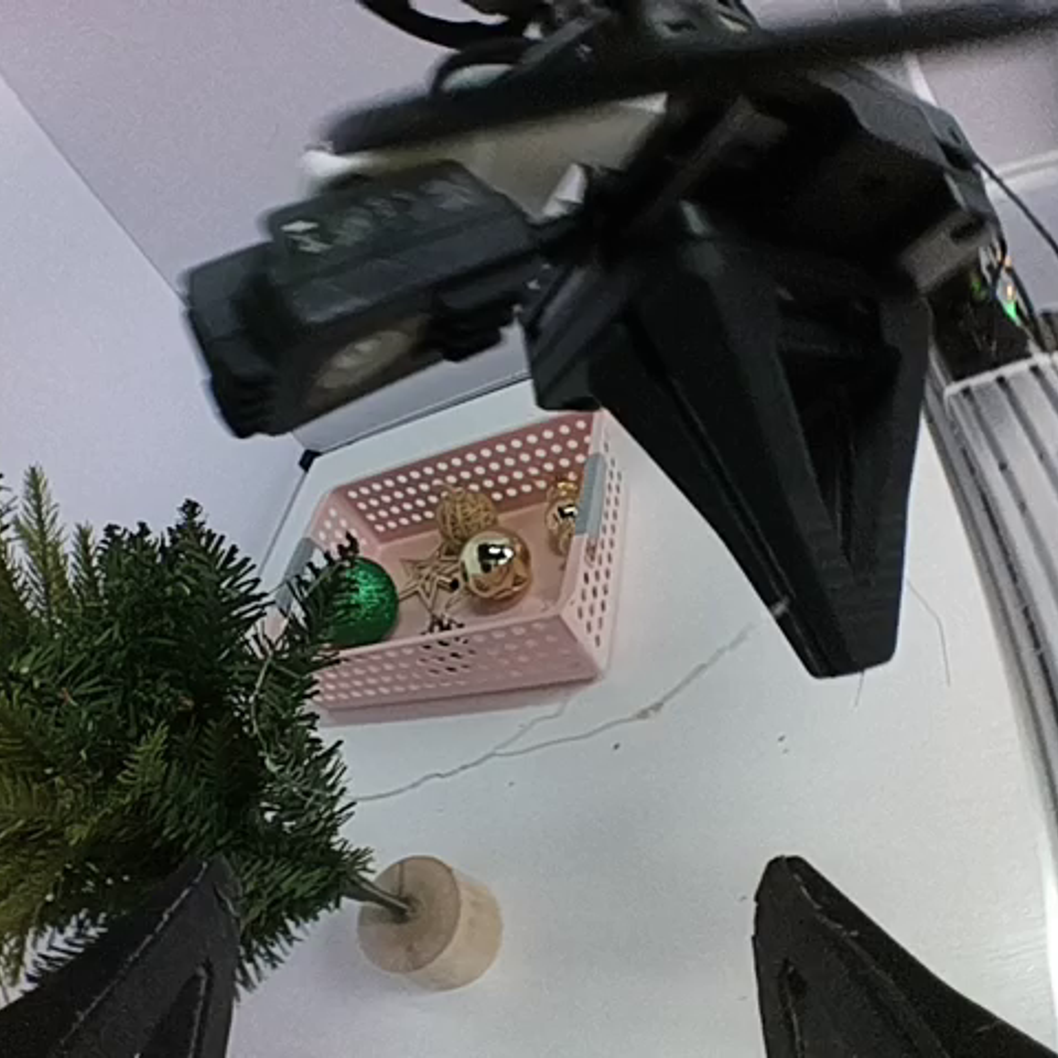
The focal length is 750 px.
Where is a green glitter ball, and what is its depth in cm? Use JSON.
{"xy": [369, 616], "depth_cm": 60.9}
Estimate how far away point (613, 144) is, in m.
0.125
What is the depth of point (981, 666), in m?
0.360
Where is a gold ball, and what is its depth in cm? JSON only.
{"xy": [494, 560], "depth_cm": 57.8}
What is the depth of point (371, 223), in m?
0.100
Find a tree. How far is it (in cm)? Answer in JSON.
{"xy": [104, 726], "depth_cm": 21.5}
